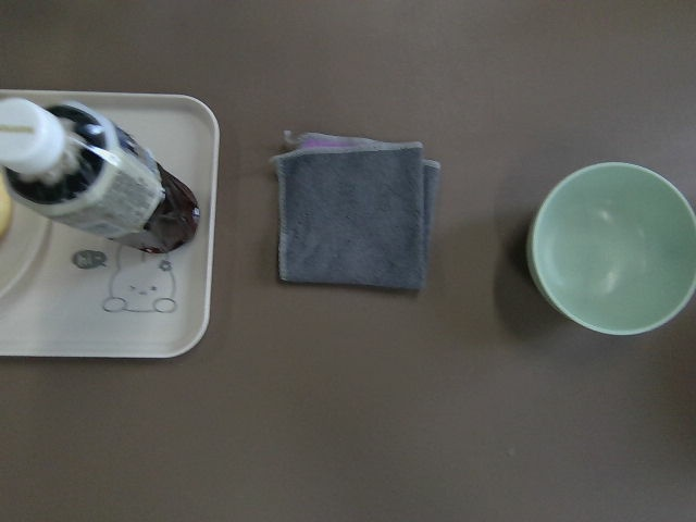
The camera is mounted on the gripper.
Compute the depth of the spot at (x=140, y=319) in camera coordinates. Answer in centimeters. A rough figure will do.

Approximately 42 centimeters

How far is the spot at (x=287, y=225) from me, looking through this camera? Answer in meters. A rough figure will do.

Approximately 0.42 meters

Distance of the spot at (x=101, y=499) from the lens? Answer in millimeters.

Approximately 403 millimeters

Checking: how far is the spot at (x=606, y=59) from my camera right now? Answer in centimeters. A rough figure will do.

Approximately 46 centimeters

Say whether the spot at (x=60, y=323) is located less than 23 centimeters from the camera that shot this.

No

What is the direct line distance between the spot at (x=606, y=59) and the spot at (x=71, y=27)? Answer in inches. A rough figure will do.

Approximately 19 inches

